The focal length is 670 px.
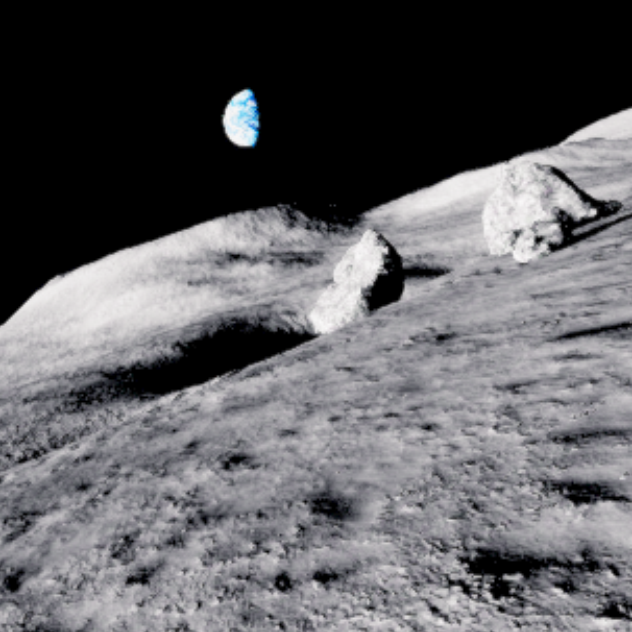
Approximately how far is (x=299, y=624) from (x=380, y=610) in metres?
0.59

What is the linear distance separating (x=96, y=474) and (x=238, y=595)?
8236 mm

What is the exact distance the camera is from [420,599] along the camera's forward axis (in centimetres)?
457

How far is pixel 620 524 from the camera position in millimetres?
4613

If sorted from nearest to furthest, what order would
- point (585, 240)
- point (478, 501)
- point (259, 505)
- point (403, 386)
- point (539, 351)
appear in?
point (478, 501), point (259, 505), point (539, 351), point (403, 386), point (585, 240)

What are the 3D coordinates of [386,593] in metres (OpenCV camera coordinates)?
(0.46, 1.86, 4.77)

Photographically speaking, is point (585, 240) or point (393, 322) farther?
point (585, 240)

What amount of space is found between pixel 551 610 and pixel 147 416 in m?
17.7

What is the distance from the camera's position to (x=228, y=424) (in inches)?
518

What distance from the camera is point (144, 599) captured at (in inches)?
236

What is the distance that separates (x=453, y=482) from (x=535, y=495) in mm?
1049

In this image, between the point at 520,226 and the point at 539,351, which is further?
the point at 520,226

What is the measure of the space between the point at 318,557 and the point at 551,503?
1875 millimetres

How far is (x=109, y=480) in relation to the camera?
38.3ft

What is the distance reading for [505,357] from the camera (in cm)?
1022

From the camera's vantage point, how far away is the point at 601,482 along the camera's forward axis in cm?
529

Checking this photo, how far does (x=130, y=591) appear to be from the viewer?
248 inches

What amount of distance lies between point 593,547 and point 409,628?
49.8 inches

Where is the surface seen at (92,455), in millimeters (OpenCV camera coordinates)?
(-5278, 3239, 15808)

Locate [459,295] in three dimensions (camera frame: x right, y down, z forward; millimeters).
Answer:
(4371, -700, 20831)

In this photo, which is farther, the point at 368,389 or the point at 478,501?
the point at 368,389

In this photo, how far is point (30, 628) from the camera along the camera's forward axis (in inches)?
248

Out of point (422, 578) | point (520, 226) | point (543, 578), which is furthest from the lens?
point (520, 226)
